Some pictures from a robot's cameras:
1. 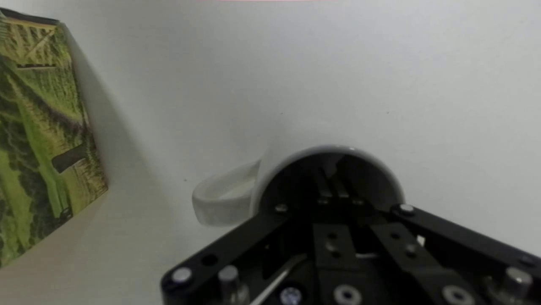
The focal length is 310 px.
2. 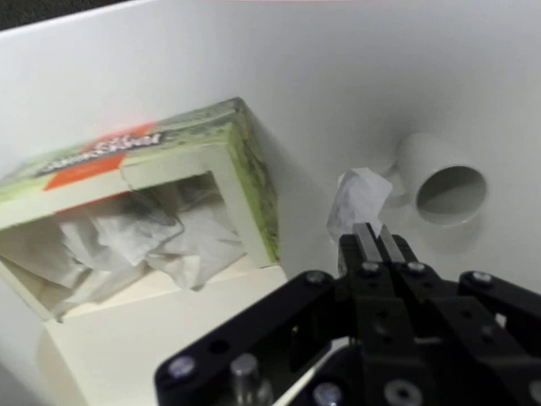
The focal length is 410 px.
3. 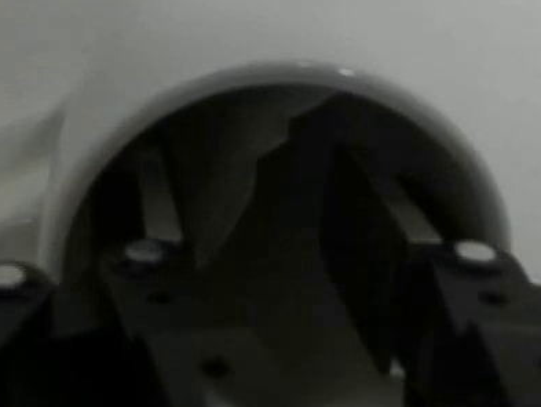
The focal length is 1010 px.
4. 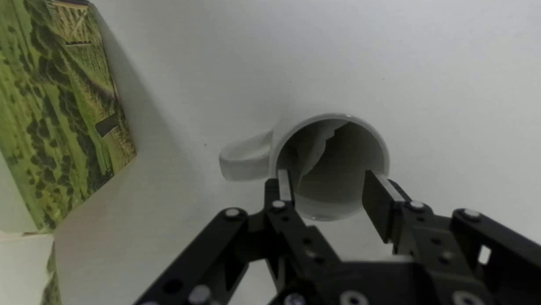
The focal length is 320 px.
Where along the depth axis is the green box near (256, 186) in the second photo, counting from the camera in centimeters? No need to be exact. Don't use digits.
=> thirty-six centimetres
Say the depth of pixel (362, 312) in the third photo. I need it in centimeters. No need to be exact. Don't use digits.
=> sixteen centimetres
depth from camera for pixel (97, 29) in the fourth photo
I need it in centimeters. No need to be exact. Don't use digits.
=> twenty-five centimetres
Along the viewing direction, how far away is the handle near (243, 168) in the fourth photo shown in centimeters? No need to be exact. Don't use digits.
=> twenty centimetres
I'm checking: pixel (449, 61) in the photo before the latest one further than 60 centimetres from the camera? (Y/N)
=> N
